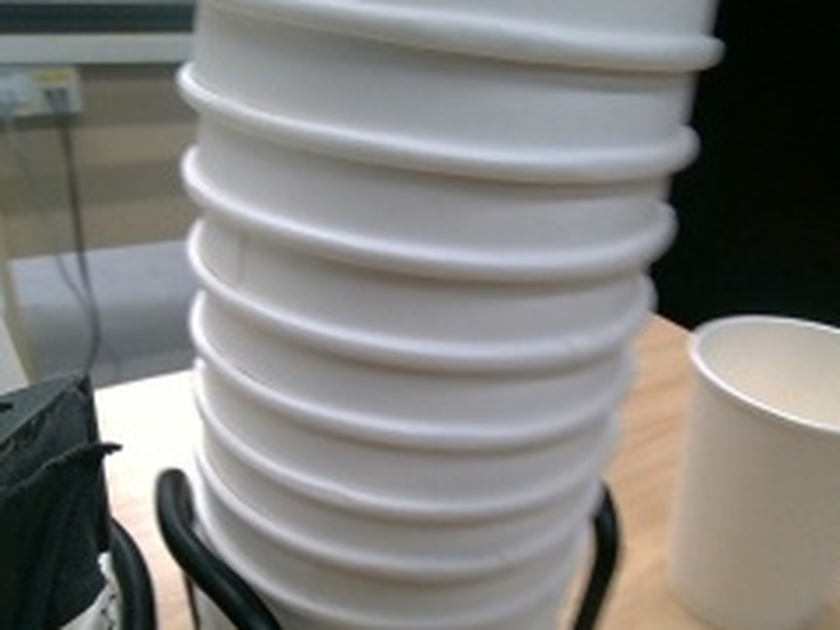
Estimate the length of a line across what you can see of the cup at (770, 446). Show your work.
Actual size ~ 12.6 cm
Endpoints: (688, 608), (830, 331)
Size in the image = sqrt((830 - 688)**2 + (608 - 331)**2) = 311 px
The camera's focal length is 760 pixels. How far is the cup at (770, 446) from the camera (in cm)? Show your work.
Depth = focal length * actual size / size in the image = 760 * 12.6 / 311 = 30.8 cm
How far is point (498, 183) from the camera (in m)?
0.102
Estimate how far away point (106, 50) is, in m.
1.353
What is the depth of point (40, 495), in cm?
7.6
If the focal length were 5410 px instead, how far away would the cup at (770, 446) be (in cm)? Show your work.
Depth = focal length * actual size / size in the image = 5410 * 12.6 / 311 = 219.2 cm
